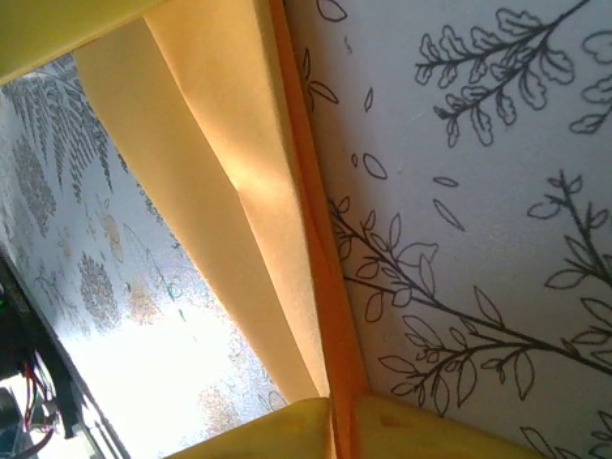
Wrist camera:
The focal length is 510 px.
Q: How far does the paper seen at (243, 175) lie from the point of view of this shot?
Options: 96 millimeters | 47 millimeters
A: 96 millimeters
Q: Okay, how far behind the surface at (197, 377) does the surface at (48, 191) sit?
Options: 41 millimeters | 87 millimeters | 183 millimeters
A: 87 millimeters
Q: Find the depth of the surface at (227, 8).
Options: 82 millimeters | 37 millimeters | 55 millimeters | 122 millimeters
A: 82 millimeters
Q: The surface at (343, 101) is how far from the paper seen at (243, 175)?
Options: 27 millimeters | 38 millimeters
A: 27 millimeters
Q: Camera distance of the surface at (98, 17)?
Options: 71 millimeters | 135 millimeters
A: 71 millimeters
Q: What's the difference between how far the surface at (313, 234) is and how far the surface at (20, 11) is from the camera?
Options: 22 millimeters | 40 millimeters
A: 22 millimeters
